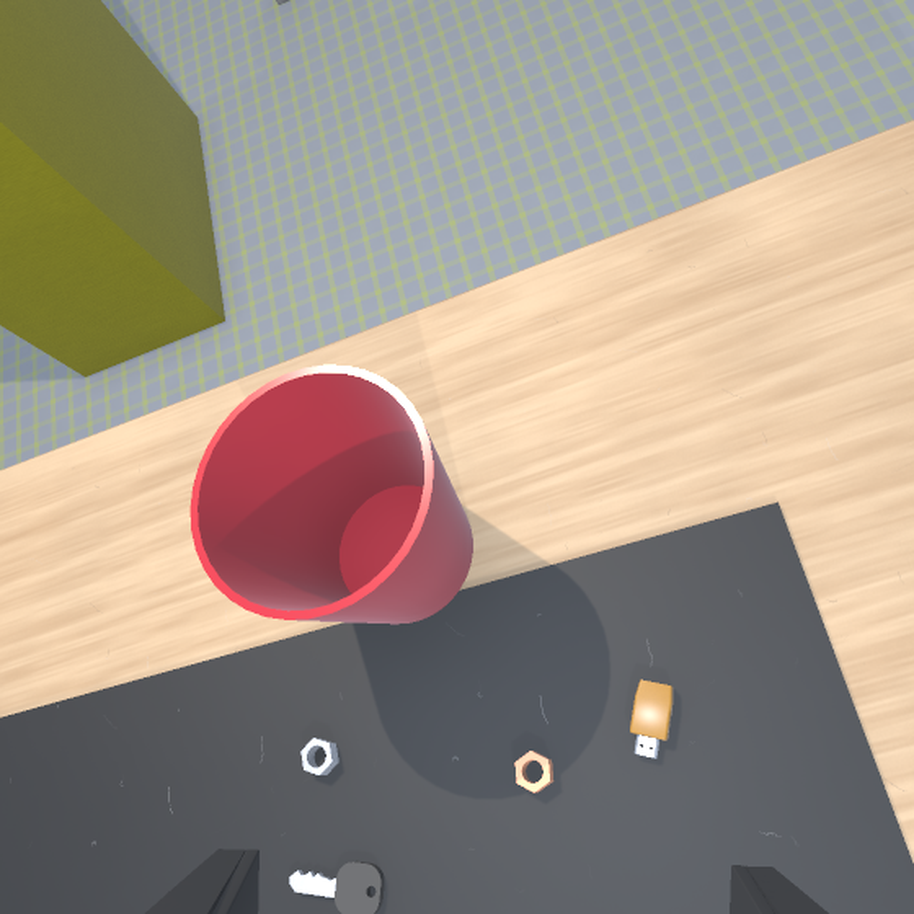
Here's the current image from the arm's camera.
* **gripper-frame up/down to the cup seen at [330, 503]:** 0.035 m up
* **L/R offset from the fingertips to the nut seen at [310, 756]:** 0.068 m to the left
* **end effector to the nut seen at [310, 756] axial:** 0.222 m
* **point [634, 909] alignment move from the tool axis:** 0.054 m to the right / 0.101 m down
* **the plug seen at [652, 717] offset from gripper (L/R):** 0.063 m to the right
